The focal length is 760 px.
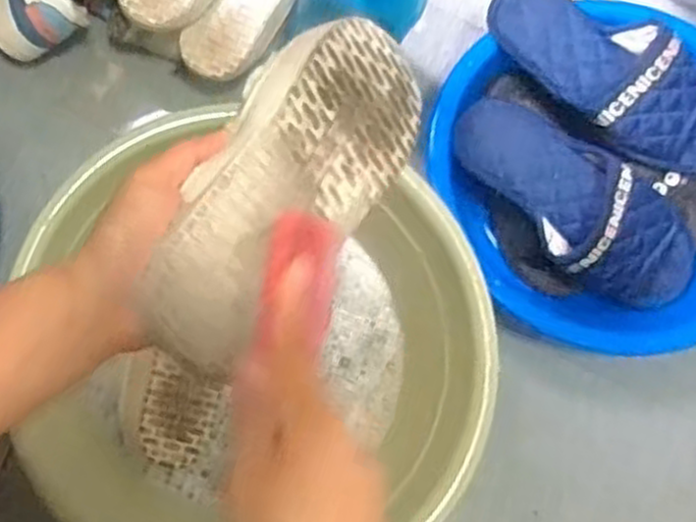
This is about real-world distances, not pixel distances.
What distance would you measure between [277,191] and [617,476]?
1.914 ft

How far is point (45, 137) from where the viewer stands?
2.637 feet

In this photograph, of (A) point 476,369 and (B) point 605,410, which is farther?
(B) point 605,410

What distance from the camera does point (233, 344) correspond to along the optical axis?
359 millimetres

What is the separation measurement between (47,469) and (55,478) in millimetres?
10

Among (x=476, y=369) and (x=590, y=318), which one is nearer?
(x=476, y=369)

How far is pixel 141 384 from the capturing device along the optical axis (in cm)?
70.4

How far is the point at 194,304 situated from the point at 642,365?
1.996 ft

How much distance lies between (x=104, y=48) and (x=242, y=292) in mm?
561

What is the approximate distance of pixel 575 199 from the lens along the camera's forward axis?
77.5 cm

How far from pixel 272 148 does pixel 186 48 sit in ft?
1.267

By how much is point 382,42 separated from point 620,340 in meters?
0.430

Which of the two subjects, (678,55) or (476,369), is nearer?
(476,369)

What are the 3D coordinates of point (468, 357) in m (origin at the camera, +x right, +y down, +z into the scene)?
(0.095, 0.077, 0.672)

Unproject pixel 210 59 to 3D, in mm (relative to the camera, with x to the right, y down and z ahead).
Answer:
(-136, -199, 725)

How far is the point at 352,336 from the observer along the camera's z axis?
0.776m

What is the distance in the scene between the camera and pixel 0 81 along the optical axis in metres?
0.763

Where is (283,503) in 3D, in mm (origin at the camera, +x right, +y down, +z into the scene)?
(-27, 93, 306)

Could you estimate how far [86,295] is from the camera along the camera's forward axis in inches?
13.41

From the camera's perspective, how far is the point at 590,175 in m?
0.771

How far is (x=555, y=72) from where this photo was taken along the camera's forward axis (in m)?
0.784
